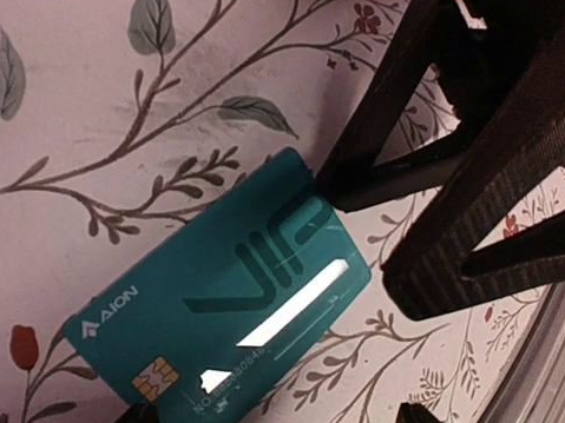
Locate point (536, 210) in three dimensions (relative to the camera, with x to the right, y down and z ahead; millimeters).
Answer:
(155, -2, 213)

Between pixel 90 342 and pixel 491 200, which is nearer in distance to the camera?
pixel 491 200

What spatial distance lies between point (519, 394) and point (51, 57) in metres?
0.274

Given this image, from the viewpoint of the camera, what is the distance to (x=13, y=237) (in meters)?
0.082

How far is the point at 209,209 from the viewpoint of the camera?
0.109 m

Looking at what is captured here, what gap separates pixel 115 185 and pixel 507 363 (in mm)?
209

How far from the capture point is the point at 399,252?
7.6 cm

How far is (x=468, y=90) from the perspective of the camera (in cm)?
12.2

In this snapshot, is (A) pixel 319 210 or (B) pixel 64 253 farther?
(A) pixel 319 210

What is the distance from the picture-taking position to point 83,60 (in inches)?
3.69

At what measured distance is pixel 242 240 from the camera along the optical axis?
113 mm

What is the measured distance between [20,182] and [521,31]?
0.138 metres

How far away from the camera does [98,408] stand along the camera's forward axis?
0.285ft

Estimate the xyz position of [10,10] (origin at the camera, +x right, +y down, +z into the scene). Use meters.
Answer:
(-0.074, -0.056, 0.083)

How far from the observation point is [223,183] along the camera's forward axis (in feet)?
0.367

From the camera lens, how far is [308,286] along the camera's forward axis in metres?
0.123

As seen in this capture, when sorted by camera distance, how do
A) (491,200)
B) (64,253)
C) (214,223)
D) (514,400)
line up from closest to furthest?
(491,200), (64,253), (214,223), (514,400)

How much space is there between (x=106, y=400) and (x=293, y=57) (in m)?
0.118

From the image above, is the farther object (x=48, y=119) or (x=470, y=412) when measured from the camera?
(x=470, y=412)

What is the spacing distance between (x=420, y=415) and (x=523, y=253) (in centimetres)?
4.4

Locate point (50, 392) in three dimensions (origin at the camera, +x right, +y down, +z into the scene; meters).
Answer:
(-0.058, 0.045, 0.081)

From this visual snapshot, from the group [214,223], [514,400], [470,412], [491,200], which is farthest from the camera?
[514,400]

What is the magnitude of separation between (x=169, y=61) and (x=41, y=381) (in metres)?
0.092
